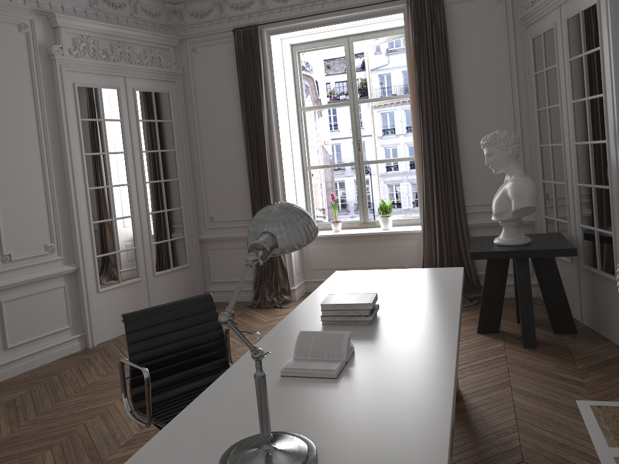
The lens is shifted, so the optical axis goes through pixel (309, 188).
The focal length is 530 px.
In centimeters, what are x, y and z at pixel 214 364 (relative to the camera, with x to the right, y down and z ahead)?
(-49, 91, 275)

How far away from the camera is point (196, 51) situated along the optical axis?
6241 mm

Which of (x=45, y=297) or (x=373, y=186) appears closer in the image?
(x=45, y=297)

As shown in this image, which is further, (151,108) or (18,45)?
(151,108)

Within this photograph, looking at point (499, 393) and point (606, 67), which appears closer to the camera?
point (499, 393)

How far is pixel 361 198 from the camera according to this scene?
648 cm

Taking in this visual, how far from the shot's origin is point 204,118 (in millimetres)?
6288

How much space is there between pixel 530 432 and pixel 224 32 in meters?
4.99

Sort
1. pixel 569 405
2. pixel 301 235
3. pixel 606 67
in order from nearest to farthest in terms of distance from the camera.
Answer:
pixel 301 235
pixel 569 405
pixel 606 67

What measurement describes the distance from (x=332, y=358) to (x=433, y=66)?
393cm

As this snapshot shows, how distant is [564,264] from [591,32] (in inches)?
78.5

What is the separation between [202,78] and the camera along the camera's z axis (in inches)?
246

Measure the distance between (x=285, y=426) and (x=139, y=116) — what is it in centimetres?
468

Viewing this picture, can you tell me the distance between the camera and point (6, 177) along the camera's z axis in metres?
4.56

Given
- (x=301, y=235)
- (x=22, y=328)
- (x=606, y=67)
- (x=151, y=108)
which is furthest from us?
(x=151, y=108)

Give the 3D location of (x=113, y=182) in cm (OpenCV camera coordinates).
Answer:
(-198, -7, 541)

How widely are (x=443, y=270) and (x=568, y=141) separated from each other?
1756 mm

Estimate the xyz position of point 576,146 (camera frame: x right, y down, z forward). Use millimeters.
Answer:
(2144, -338, 4282)

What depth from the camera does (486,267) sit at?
4409mm

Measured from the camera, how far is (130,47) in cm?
565

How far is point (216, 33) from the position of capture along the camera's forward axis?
616cm

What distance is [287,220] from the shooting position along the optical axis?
1.55 meters

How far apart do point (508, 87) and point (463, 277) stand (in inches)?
104
